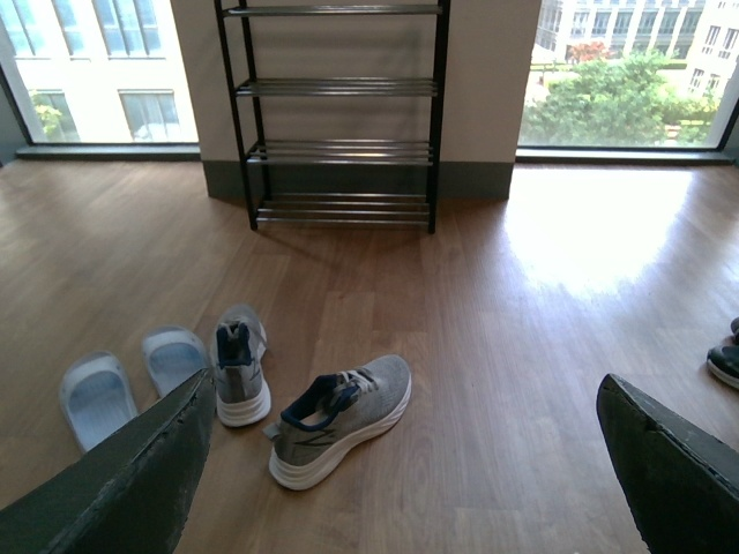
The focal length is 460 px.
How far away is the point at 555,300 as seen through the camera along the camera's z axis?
0.974 m

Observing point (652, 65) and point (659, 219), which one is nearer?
point (659, 219)

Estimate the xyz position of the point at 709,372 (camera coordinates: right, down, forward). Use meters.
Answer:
(0.592, 0.156, 0.793)

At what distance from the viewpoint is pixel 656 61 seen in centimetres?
160.0

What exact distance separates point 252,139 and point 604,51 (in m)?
1.264

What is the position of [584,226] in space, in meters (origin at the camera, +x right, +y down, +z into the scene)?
(0.592, -0.154, 1.261)

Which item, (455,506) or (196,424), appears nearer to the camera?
(196,424)

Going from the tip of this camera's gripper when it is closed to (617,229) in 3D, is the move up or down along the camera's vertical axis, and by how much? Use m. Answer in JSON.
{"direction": "up", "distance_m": 0.168}

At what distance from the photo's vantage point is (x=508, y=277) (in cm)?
104.7

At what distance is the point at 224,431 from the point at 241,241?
609 millimetres

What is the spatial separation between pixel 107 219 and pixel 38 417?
2.465 feet

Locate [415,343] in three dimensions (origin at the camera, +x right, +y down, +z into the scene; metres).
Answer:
(0.085, 0.114, 0.864)

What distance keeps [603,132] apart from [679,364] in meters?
1.204

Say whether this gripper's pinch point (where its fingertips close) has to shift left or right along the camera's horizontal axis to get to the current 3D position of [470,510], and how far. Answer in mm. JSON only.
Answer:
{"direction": "right", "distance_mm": 124}

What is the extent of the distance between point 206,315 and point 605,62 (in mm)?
1603

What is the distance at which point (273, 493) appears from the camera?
62.2cm

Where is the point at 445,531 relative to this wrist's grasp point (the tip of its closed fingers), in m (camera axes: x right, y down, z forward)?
(0.088, 0.293, 0.478)

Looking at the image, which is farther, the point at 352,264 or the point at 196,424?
the point at 352,264

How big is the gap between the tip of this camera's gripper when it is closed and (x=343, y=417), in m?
0.564

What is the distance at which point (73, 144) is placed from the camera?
1844mm

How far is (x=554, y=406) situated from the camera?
2.421 ft

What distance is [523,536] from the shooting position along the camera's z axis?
571mm

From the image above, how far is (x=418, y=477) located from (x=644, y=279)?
2.417ft

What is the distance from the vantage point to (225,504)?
0.612m

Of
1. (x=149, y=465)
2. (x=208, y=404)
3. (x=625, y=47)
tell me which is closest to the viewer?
(x=149, y=465)

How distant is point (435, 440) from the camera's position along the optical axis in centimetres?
68.8

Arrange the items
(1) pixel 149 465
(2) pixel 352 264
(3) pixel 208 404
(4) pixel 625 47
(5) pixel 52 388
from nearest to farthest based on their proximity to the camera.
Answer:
(1) pixel 149 465 < (3) pixel 208 404 < (5) pixel 52 388 < (2) pixel 352 264 < (4) pixel 625 47
